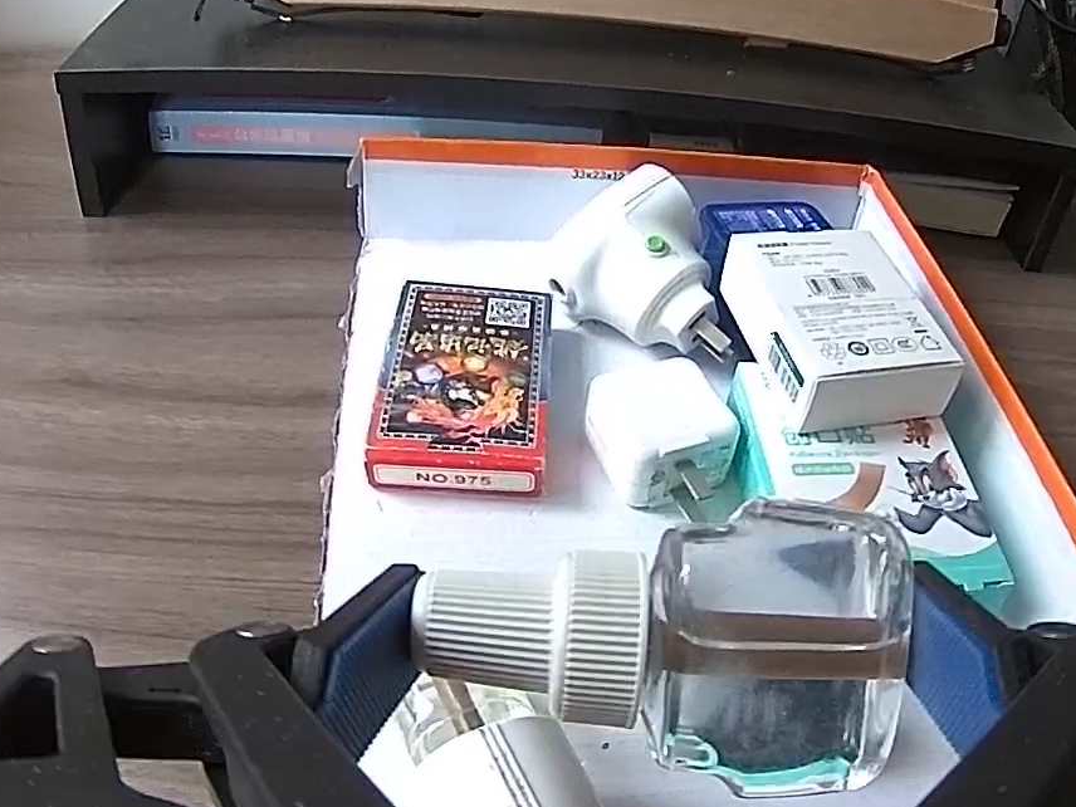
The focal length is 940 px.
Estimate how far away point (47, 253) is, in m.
0.36
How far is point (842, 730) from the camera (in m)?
0.12
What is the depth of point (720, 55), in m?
0.42
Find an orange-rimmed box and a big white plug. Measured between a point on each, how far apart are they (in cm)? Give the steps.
Orange-rimmed box: pixel (445, 209), depth: about 38.9 cm
Big white plug: pixel (626, 254), depth: about 34.2 cm
Gap in the image plane: about 8.3 cm
Depth gap = 38.9 - 34.2 = 4.7 cm
Straight-line distance = sqrt(gap in the image plane^2 + depth gap^2) = sqrt(8.3^2 + 4.7^2) = 9.5 cm
